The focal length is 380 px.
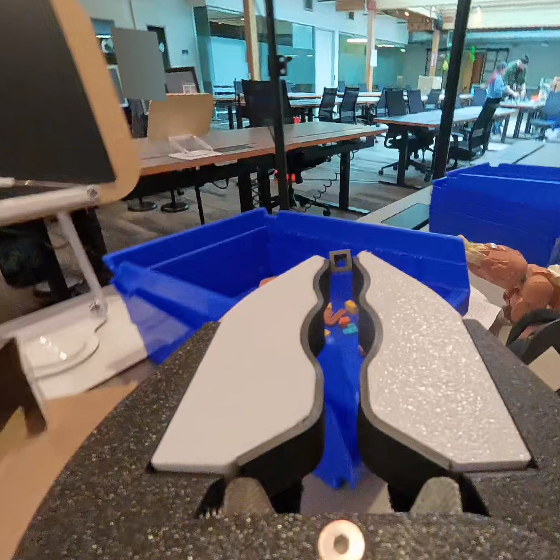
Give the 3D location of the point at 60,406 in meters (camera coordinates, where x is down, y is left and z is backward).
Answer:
(0.120, 0.198, -0.396)

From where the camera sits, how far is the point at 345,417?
23.6 cm

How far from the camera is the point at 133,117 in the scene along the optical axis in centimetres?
345.7

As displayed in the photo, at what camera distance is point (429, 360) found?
0.078 m

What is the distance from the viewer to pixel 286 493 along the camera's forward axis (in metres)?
0.294

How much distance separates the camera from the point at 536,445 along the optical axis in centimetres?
5.8

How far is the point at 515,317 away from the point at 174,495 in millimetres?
512

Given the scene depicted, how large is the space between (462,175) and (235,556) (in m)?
0.861

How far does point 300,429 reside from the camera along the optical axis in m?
0.069

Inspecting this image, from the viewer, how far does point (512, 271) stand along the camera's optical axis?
0.433m

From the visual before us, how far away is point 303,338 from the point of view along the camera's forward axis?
0.090m

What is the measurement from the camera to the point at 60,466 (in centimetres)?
33.5

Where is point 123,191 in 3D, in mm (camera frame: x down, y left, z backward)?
(-109, 186, -521)

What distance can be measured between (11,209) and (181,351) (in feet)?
1.408

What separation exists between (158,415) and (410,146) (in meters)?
4.992

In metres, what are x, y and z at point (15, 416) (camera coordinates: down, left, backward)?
(0.125, 0.230, -0.389)

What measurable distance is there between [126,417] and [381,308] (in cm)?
6.1
